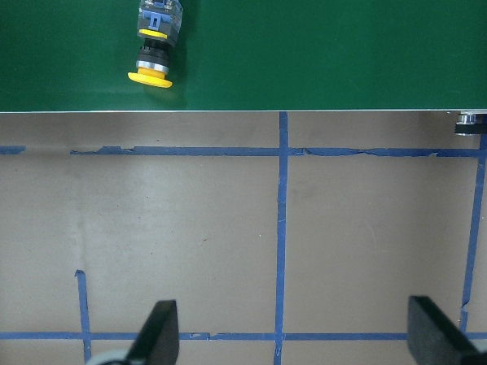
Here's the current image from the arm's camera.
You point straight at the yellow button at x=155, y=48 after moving 4.3 inches left and 5.8 inches up.
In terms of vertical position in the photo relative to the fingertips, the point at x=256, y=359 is further down.
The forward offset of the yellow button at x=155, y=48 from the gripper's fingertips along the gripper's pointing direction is 7.7 inches.
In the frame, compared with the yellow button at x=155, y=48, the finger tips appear lower.
